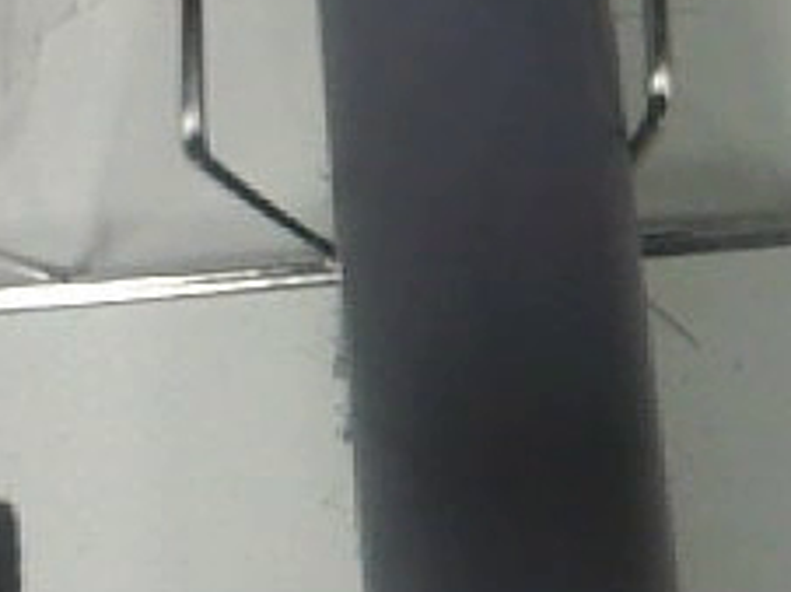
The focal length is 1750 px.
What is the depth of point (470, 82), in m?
0.161
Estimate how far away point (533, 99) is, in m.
0.161
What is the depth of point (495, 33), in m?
0.162
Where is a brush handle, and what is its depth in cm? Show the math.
Location: (474, 260)
Opposite edges: (341, 240), (633, 211)
Apparent span = sqrt((633 - 341)**2 + (240 - 211)**2) = 293 px
Physical span ~ 2.8 cm
Distance = focal length * physical span / apparent span = 1750 * 2.8 / 293 = 16.7 cm
